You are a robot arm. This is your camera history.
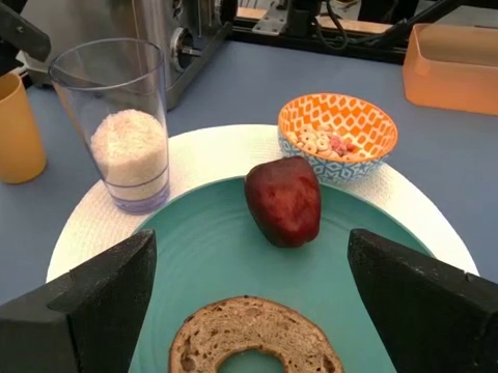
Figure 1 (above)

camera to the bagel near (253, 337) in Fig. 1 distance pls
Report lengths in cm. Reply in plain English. Seen from the camera, the bagel near (253, 337) in Fig. 1 lies at a depth of 22.5 cm.
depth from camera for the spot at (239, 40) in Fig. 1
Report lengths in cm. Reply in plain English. Seen from the camera, the spot at (239, 40) in Fig. 1 lies at a depth of 66.2 cm.
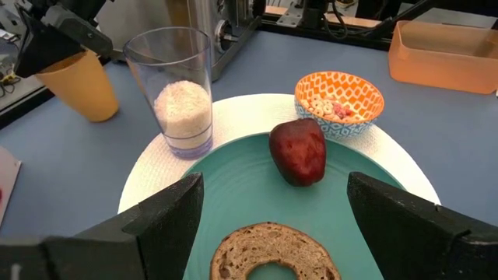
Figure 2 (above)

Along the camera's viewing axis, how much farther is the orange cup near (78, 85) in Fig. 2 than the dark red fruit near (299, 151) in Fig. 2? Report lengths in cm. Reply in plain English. The range offset of the orange cup near (78, 85) in Fig. 2 beyond the dark red fruit near (299, 151) in Fig. 2 is 5.9 cm.
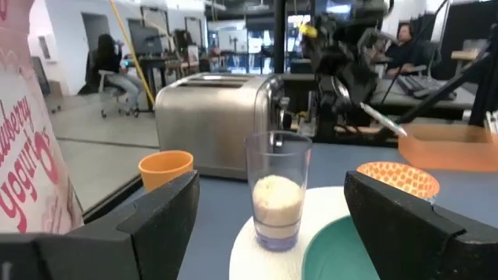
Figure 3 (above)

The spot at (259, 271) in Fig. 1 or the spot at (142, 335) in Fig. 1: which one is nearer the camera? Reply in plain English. Of the two, the spot at (259, 271) in Fig. 1 and the spot at (142, 335) in Fig. 1, the one nearest the camera is the spot at (142, 335) in Fig. 1.
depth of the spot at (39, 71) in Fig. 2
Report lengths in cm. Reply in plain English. The distance between the camera and the spot at (39, 71) in Fig. 2 comes out to 30.2 cm.
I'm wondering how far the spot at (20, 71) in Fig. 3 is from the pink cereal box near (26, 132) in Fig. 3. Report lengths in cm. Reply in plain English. The direct distance between the pink cereal box near (26, 132) in Fig. 3 and the spot at (20, 71) in Fig. 3 works out to 5.4 cm.
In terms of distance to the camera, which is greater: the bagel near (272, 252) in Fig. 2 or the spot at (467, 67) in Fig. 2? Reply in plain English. Comparing the bagel near (272, 252) in Fig. 2 with the spot at (467, 67) in Fig. 2, the object at greater depth is the spot at (467, 67) in Fig. 2.
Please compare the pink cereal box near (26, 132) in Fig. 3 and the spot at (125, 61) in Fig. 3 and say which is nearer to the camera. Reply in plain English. Of the pink cereal box near (26, 132) in Fig. 3 and the spot at (125, 61) in Fig. 3, nearest the camera position is the pink cereal box near (26, 132) in Fig. 3.
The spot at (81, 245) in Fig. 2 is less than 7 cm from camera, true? Yes
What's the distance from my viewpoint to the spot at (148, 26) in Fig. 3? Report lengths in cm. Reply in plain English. The depth at the spot at (148, 26) in Fig. 3 is 415.2 cm.
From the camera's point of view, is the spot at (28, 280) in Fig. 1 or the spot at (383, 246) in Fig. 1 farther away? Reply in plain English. Comparing the spot at (383, 246) in Fig. 1 with the spot at (28, 280) in Fig. 1, the object at greater depth is the spot at (28, 280) in Fig. 1.
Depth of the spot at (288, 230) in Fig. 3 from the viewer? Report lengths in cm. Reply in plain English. Relative to the camera, the spot at (288, 230) in Fig. 3 sits at a depth of 33.5 cm.
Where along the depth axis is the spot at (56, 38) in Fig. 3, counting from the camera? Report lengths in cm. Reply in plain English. The depth at the spot at (56, 38) in Fig. 3 is 421.2 cm.
